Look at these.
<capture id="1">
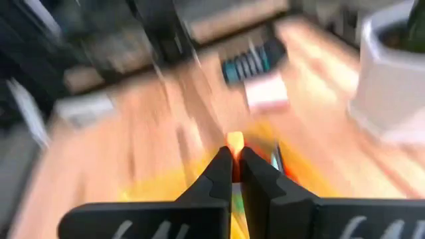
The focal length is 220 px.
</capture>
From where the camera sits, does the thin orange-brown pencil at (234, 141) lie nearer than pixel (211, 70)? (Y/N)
Y.
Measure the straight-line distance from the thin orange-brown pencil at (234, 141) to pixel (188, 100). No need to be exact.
Approximately 41 centimeters.
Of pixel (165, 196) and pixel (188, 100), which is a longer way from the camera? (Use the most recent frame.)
Pixel (188, 100).
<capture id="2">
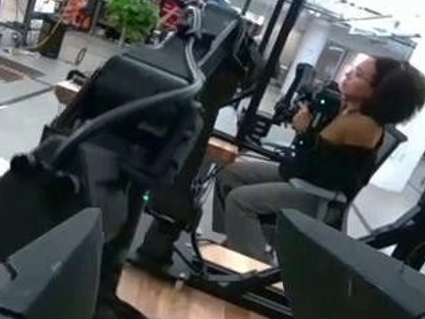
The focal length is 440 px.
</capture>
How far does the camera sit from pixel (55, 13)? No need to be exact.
Approximately 496 centimeters.
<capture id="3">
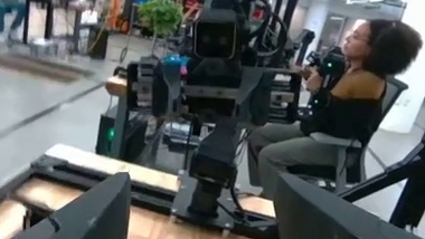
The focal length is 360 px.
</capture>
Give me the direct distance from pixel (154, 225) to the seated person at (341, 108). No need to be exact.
Approximately 140 centimeters.
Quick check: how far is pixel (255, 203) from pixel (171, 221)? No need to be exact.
Approximately 20 centimeters.
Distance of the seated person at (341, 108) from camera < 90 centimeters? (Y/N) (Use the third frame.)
N.
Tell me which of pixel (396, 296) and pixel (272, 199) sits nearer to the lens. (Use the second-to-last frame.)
Pixel (396, 296).
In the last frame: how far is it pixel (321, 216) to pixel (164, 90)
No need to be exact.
Approximately 30 centimeters.
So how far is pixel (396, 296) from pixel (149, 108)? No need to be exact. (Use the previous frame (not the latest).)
Approximately 22 centimeters.
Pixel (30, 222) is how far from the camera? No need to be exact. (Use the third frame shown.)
Approximately 54 centimeters.
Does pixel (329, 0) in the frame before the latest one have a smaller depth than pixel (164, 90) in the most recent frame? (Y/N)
N.
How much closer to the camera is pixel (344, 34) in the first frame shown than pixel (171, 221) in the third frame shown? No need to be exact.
20 centimeters.
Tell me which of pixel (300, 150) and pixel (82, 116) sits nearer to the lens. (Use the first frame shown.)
Pixel (300, 150).
